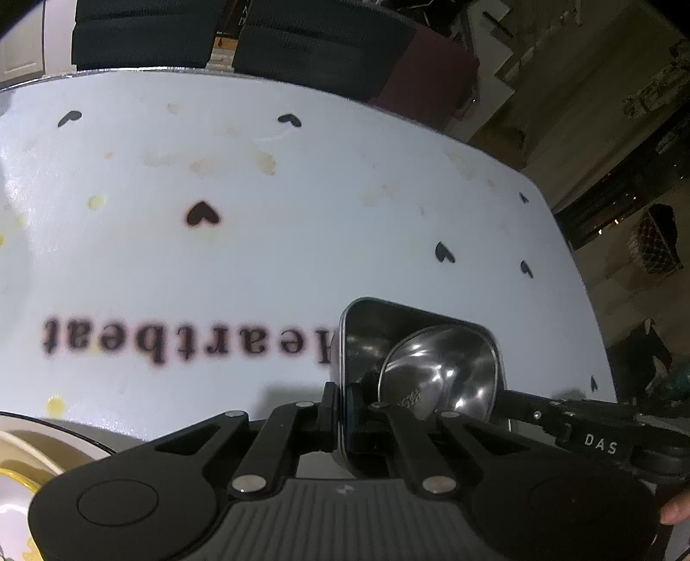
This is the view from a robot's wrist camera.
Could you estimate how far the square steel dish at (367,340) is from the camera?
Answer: 190 millimetres
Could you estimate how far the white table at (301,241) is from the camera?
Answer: 248 millimetres
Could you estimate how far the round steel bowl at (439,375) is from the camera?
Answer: 193 millimetres
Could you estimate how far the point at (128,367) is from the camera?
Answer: 160 millimetres
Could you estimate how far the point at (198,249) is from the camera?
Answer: 209 millimetres
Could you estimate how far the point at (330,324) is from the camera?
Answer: 230 millimetres
